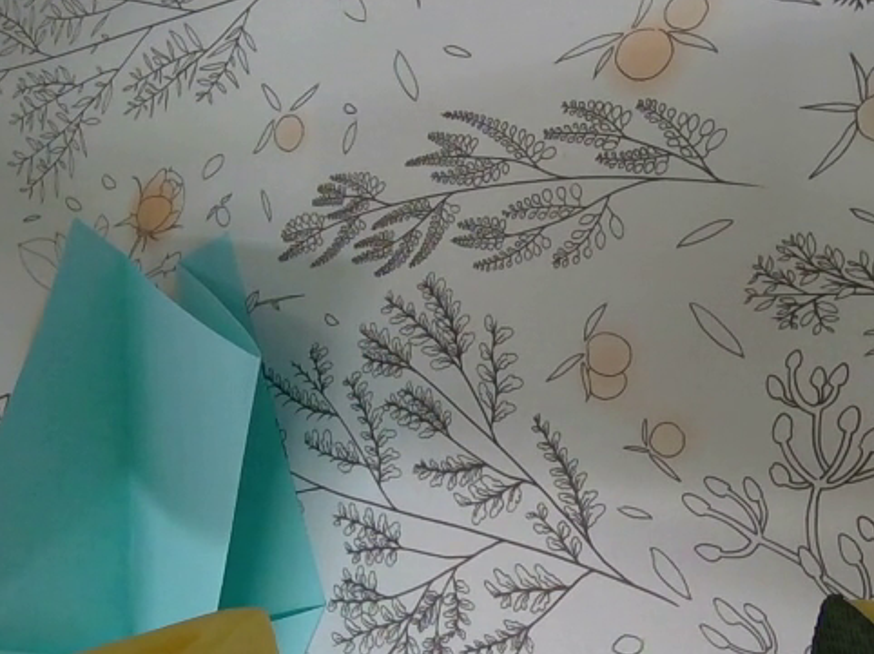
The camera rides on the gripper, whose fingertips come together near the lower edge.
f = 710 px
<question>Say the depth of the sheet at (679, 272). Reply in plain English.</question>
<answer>The camera depth at the sheet at (679, 272) is 13.7 cm.</answer>
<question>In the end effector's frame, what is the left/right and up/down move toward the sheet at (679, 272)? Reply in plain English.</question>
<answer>Relative to where the gripper currently aims, the sheet at (679, 272) lies 2.6 cm right and 3.0 cm up.</answer>
